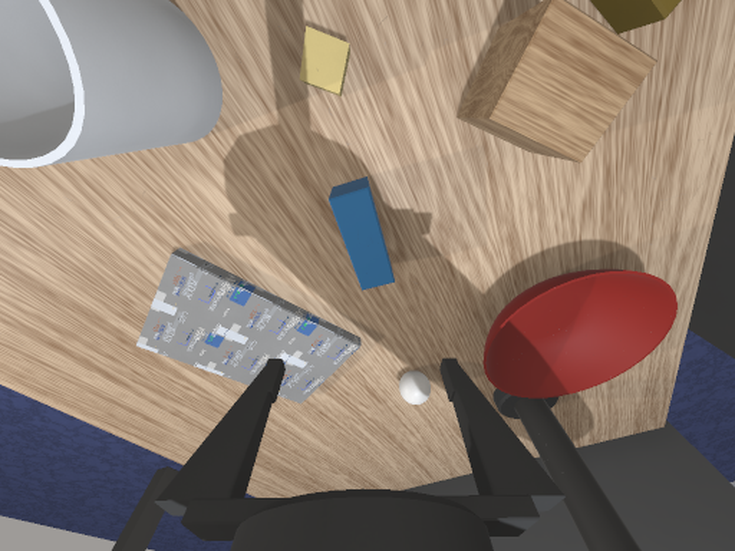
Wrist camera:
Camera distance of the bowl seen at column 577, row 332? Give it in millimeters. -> 315
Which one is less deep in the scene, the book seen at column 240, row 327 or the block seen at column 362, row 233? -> block
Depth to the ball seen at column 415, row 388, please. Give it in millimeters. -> 324
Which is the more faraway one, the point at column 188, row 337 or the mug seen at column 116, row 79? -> point at column 188, row 337
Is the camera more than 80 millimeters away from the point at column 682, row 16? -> yes
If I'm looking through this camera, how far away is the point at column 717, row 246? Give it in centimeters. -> 45.0
